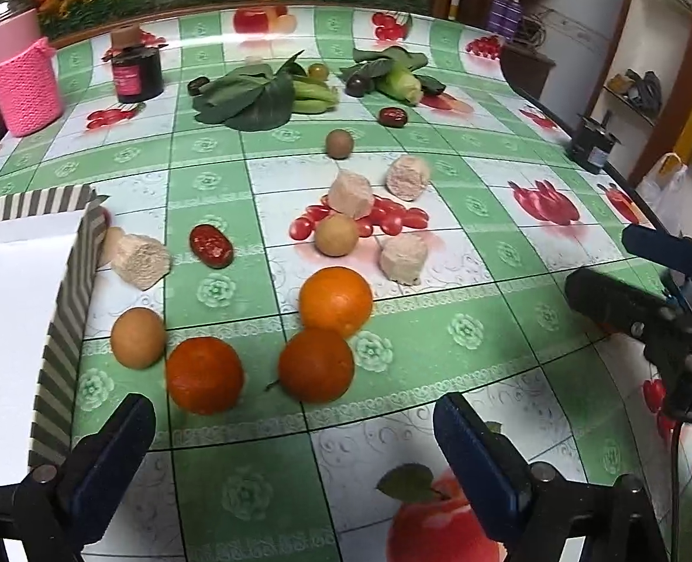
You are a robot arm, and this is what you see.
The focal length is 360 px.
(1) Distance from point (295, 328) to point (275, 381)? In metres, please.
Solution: 0.030 m
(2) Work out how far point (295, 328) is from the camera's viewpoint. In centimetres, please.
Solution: 17.3 cm
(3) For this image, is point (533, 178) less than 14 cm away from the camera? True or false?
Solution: False
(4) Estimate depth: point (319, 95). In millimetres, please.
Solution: 306 mm
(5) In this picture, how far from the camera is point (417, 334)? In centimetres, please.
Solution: 18.3 cm
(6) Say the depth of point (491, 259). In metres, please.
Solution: 0.230 m
